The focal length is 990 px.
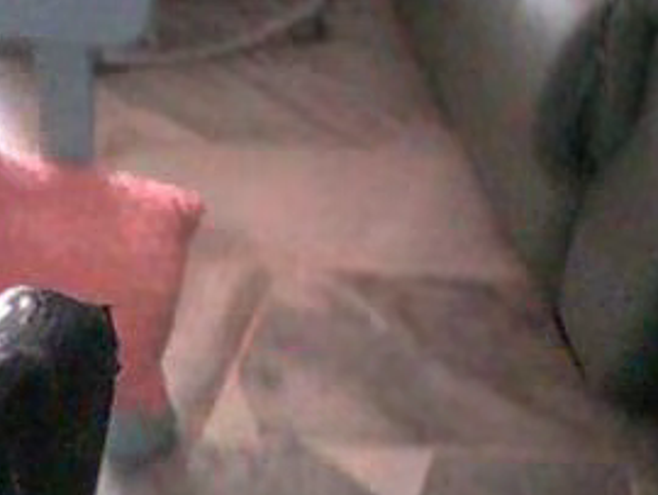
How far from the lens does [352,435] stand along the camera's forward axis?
1.066m

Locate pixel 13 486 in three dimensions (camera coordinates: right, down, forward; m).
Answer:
(-0.024, 0.018, 0.076)

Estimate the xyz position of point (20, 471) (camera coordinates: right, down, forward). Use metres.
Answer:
(-0.023, 0.017, 0.077)

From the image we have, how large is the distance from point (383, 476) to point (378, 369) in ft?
0.520

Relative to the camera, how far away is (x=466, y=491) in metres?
1.010

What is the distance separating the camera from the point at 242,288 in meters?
1.257

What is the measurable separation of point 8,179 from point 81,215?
7.2 cm

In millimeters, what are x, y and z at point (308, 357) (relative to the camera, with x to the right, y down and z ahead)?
(-22, 128, 1161)

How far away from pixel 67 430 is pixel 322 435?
995 millimetres

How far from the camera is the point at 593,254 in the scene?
1.026 meters

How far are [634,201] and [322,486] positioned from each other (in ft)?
1.371

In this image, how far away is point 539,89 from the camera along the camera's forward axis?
0.998 metres

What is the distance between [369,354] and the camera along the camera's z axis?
1.167m

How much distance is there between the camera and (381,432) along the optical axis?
1068 mm

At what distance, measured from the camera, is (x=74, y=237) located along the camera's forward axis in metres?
0.749

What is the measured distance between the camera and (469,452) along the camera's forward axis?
105.2cm
